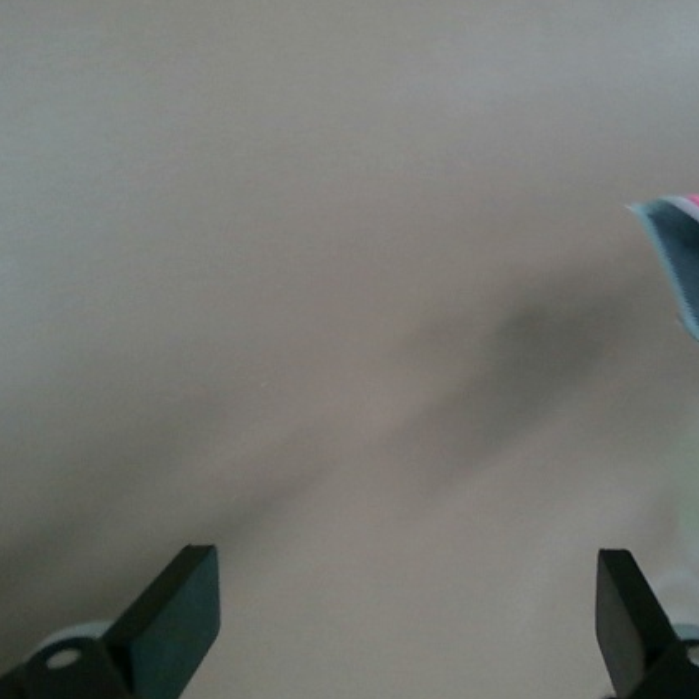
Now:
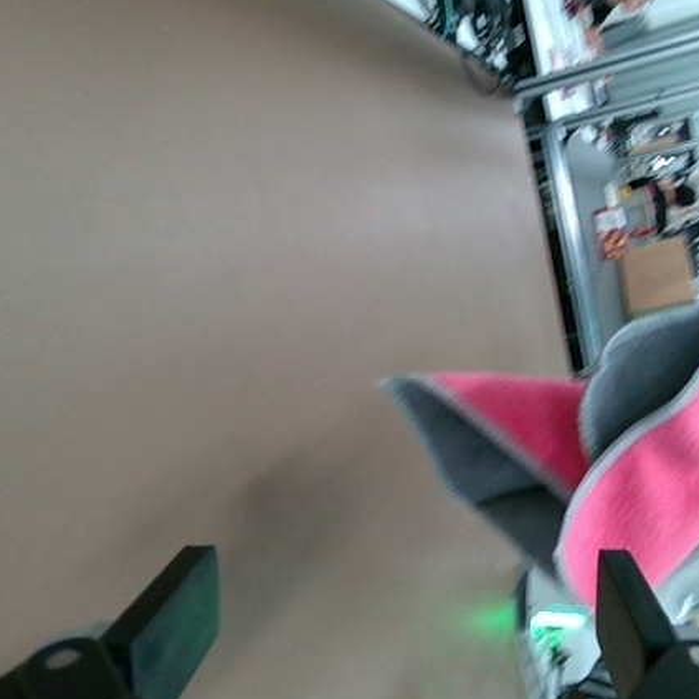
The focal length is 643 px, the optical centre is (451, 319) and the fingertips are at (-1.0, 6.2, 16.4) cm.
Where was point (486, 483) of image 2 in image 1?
out of view
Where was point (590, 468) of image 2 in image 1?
out of view
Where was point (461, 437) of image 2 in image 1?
out of view
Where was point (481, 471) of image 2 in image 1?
out of view
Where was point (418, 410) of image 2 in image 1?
[666, 237]
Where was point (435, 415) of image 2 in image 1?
[684, 242]
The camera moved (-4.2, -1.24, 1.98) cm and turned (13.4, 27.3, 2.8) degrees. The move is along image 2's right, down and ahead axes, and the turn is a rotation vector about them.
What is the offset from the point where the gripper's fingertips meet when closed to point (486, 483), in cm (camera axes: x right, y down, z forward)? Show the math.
Same point in image 1: out of view, so can't triangulate
Depth by eye ≈ 33.9 cm
Right of the camera = (x − centre x) × depth ÷ focal length = (486 − 451) × 33.9 ÷ 643 = 1.8 cm
Down from the camera = (y − centre y) × depth ÷ focal length = (483 − 319) × 33.9 ÷ 643 = 8.6 cm
From the fingertips = (right, down, depth) − fingertips = (1.8, 8.6, 33.9) − (-1.0, 6.2, 16.4) = (2.8, 2.4, 17.5) cm
Would the fingertips close on that exact spot? no
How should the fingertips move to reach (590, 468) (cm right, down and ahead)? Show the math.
Same point in image 1: out of view, so can't triangulate
Depth by eye ≈ 27.6 cm
Right of the camera = (x − centre x) × depth ÷ focal length = (590 − 451) × 27.6 ÷ 643 = 6.0 cm
Down from the camera = (y − centre y) × depth ÷ focal length = (468 − 319) × 27.6 ÷ 643 = 6.4 cm
From the fingertips = (right, down, depth) − fingertips = (6.0, 6.4, 27.6) − (-1.0, 6.2, 16.4) = (7.0, 0.2, 11.2) cm
Would the fingertips close on that exact spot? no
